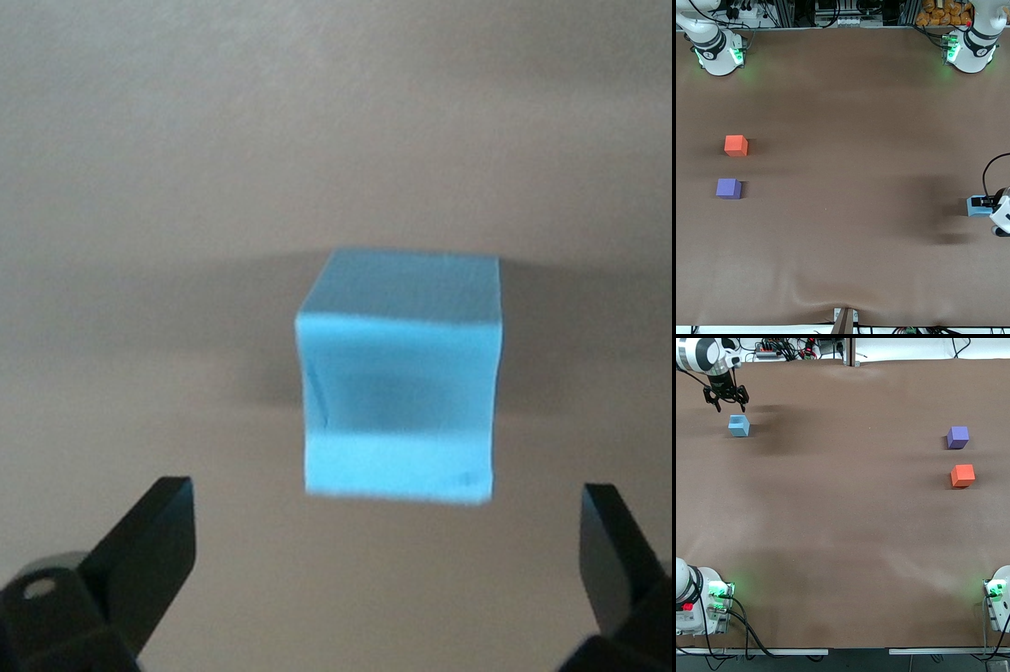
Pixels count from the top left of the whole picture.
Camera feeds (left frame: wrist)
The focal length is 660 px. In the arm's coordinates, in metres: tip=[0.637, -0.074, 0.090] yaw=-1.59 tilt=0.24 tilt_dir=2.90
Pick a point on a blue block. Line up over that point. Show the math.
Blue block: pixel (397, 375)
Spot straight below the gripper: (399, 456)
Offset right in the picture ≈ 0.001 m
Offset up in the picture ≈ 0.026 m
Picture right, in the arm's axes = (cos(yaw), sin(yaw)) = (cos(-1.59), sin(-1.59)) = (-0.019, -1.000)
Picture up, in the arm's axes = (-sin(yaw), cos(yaw)) = (1.000, -0.019)
Move = offset right × picture right + offset up × picture up = 0.001 × (-0.019, -1.000) + 0.026 × (1.000, -0.019) = (0.026, -0.001) m
Target = tip + move = (0.637, -0.074) + (0.026, -0.001) = (0.663, -0.075) m
Distance to move = √(0.026² + (-0.001)²) = 0.026 m
Lined up before moving (within 0.02 m)? 0.026 ≥ 0.02, so no
